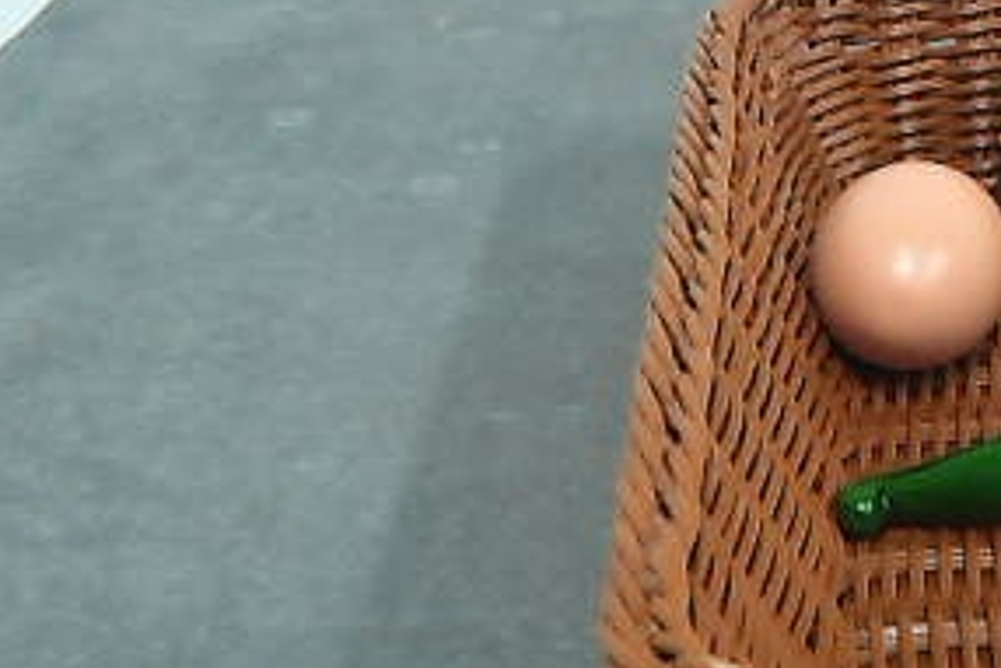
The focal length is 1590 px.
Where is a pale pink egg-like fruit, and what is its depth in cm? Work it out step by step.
Position in the image: (915, 239)
Edge pixels: (910, 162), (910, 368)
Apparent span = 368 - 162 = 206 px
Real span ≈ 4.6 cm
Distance = focal length × real span / apparent span = 1590 × 4.6 / 206 = 35.5 cm
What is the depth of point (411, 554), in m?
0.337
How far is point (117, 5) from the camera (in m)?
0.674
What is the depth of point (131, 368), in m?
0.411
